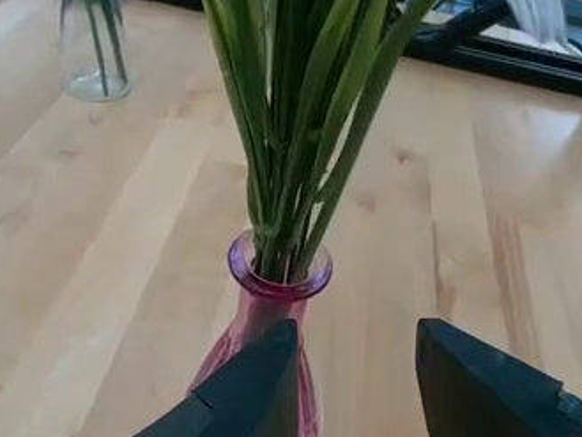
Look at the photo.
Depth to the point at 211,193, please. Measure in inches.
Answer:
17.6 in
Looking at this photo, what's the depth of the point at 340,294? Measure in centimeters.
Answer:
38.6 cm
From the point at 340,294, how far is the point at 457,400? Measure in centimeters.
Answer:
30.4 cm
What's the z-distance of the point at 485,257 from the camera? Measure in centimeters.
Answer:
43.9 cm
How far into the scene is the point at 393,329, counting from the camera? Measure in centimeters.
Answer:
36.9 cm
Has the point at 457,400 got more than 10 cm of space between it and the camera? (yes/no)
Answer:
No
